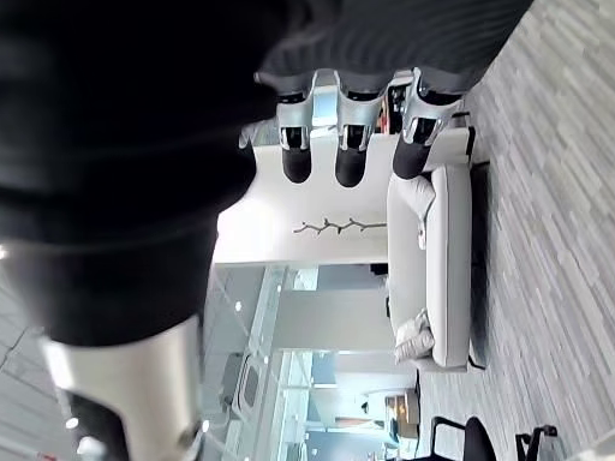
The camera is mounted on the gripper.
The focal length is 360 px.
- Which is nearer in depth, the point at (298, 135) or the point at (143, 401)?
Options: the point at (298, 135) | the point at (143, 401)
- the point at (143, 401)
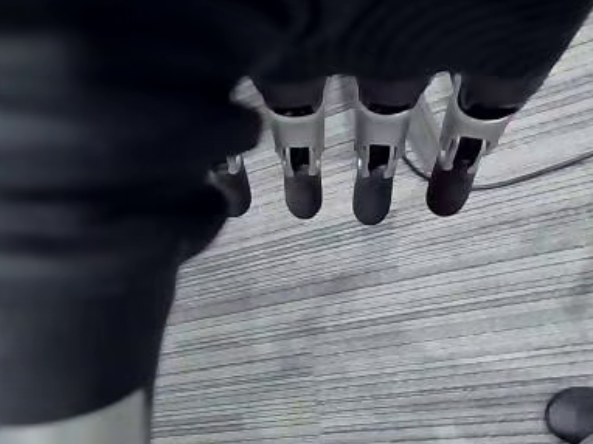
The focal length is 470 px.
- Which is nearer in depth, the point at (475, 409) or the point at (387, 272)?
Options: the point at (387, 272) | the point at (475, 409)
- the point at (475, 409)
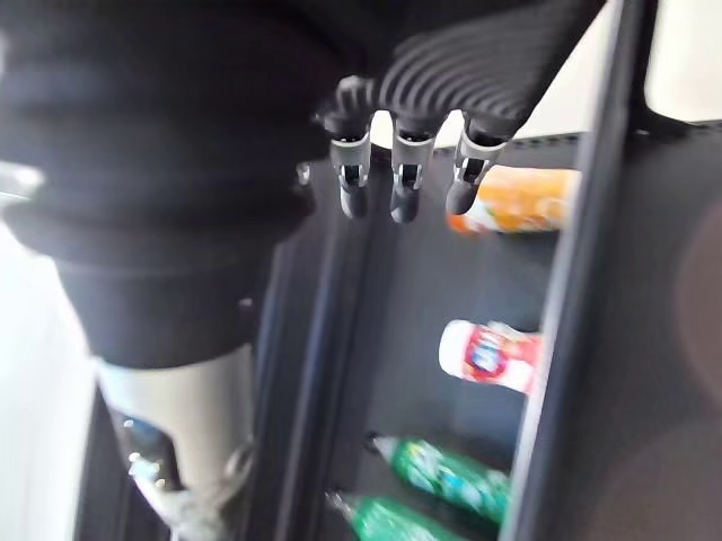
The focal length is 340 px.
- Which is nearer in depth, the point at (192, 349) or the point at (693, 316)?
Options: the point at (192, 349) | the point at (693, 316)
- the point at (192, 349)
